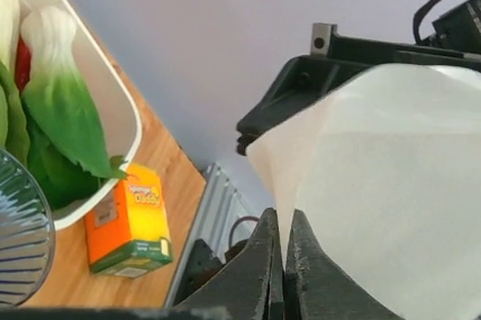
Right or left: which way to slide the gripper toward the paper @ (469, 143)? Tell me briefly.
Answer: I'd say right.
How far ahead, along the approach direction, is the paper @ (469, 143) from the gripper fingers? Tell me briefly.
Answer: The paper @ (469, 143): 2.9 centimeters.
